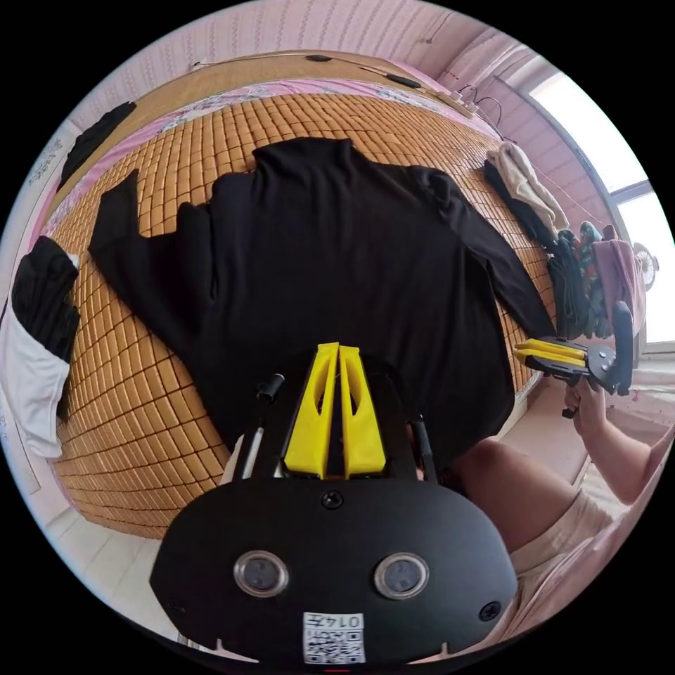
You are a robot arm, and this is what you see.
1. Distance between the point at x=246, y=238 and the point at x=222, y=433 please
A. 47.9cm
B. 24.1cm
B
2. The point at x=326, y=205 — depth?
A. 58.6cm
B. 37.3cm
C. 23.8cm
C
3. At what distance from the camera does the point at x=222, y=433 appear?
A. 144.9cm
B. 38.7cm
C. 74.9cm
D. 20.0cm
D
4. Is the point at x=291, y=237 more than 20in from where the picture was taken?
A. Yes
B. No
B
